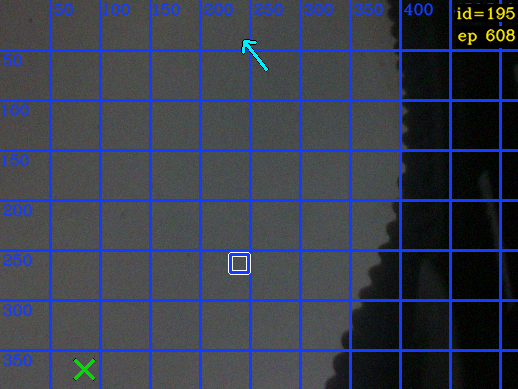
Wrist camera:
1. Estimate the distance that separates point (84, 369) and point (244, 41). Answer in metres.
approx 0.228m
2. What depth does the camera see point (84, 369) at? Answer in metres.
Estimated at 0.322m.
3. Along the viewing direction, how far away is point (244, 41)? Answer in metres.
Depth: 0.370m.
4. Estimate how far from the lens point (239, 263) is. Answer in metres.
About 0.358m from the camera.
